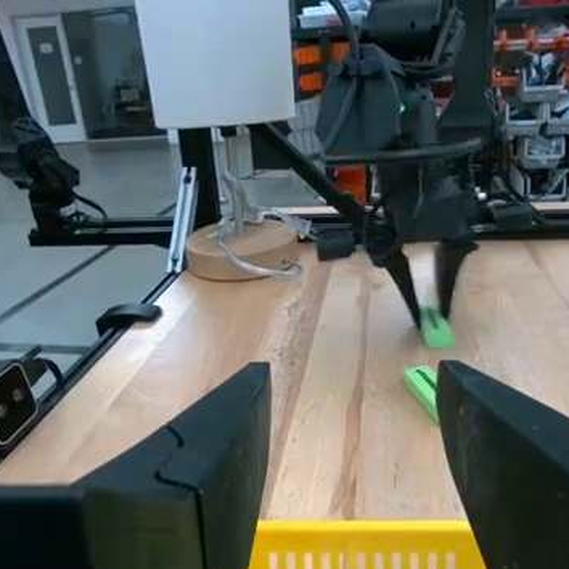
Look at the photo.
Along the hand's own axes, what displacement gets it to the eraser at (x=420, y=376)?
Right 0.075 meters, down 0.135 meters, forward 0.238 meters.

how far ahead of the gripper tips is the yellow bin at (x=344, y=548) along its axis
0.059 meters.

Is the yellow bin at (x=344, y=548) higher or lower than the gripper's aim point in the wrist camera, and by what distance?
Down 0.110 meters.

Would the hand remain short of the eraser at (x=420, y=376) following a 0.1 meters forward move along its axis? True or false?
True.

